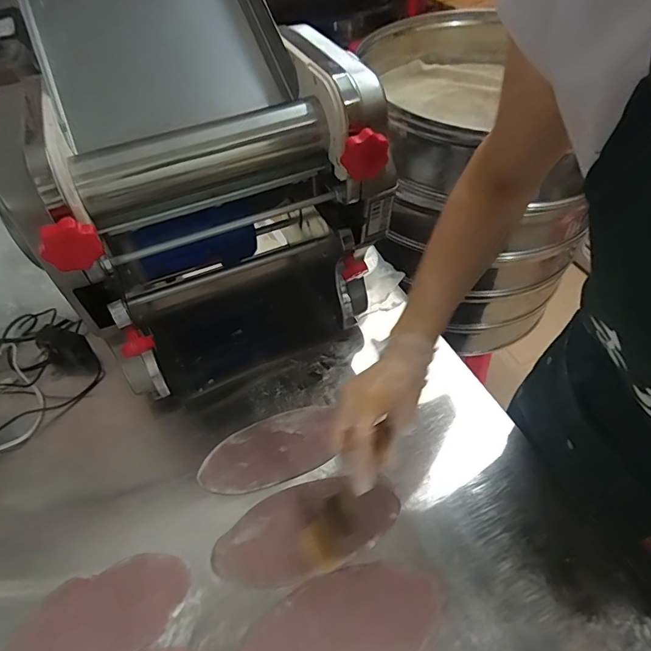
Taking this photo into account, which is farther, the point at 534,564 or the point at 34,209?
the point at 534,564

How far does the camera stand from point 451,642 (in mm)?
433

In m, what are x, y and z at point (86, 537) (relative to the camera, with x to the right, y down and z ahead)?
(-0.417, 0.367, 0.760)

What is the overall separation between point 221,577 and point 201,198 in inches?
15.62

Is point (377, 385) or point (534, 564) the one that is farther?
point (534, 564)

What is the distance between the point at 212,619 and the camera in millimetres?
447

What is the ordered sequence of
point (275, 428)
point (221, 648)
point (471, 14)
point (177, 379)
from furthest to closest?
point (471, 14), point (177, 379), point (275, 428), point (221, 648)

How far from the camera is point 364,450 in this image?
1.334ft

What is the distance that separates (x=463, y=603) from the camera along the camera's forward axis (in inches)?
17.82

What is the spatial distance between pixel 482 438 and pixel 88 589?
2.162 ft

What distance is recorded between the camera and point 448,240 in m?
0.453

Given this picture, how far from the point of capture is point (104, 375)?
0.645 metres

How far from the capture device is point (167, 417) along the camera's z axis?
61.8 cm

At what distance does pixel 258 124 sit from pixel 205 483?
405 mm

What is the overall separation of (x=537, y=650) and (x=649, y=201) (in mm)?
414

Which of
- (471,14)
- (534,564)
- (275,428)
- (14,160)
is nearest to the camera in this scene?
(14,160)

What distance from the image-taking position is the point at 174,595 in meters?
0.457

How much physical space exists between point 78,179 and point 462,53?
3.102 ft

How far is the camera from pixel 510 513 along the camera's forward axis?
1.653ft

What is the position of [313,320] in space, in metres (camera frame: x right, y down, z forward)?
(-0.022, -0.008, 0.710)

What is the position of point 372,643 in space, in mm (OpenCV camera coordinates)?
(43, 302, 429)

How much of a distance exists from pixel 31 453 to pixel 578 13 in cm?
69.8

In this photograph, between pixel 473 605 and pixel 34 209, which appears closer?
pixel 34 209
